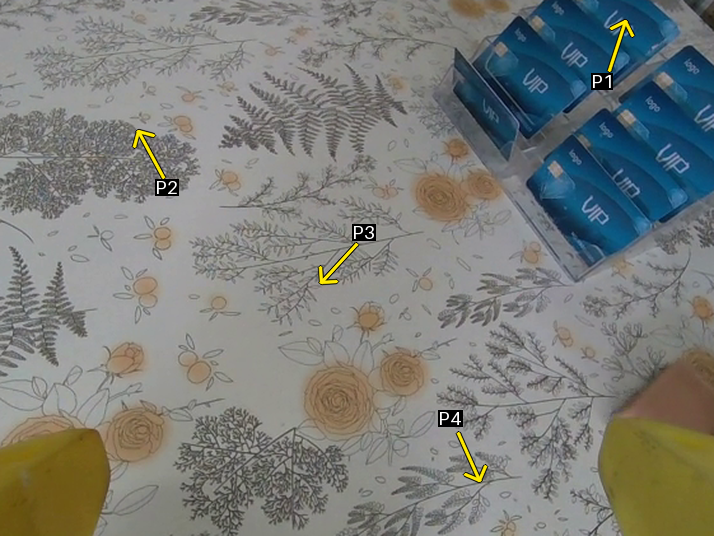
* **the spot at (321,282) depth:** 31 cm
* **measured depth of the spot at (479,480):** 27 cm
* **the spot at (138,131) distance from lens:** 34 cm
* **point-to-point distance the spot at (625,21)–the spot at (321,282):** 30 cm
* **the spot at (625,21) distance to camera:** 37 cm
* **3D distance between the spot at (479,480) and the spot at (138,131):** 31 cm
